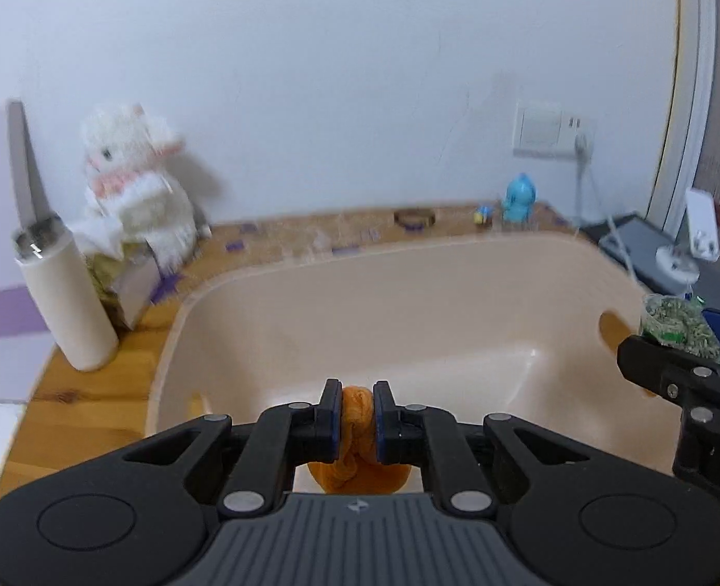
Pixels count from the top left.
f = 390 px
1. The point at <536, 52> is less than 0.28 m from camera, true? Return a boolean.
False
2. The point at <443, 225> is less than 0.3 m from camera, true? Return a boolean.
False
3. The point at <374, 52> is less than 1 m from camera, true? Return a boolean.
True
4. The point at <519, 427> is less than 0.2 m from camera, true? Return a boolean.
True
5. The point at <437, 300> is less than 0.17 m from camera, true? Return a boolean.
False
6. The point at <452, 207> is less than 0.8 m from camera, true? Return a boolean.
True
